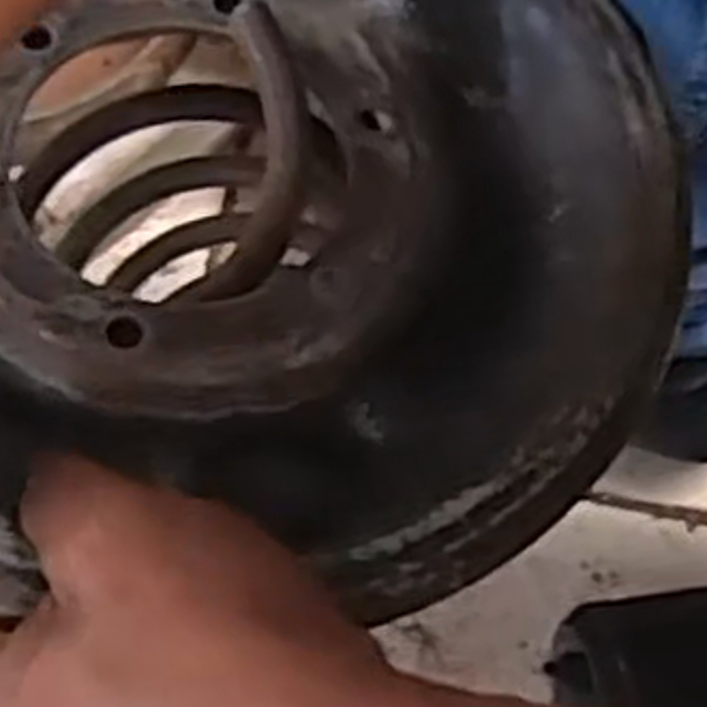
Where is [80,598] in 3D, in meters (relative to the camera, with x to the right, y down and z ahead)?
(-0.057, 0.051, 0.305)

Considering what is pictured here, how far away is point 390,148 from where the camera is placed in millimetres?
415

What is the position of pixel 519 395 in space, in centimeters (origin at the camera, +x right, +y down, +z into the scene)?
(4.2, 1.1, 38.7)

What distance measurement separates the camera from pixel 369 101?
42.5 centimetres

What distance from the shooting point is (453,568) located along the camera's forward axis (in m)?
0.348

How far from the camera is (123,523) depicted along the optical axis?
1.011ft

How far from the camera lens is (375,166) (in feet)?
1.352

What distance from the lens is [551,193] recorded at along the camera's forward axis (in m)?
0.428

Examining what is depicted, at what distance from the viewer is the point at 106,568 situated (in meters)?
0.303

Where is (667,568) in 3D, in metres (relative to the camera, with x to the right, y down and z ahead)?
(0.139, 0.096, 0.668)

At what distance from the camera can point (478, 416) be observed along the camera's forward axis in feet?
1.260

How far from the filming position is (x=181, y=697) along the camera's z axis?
11.45 inches
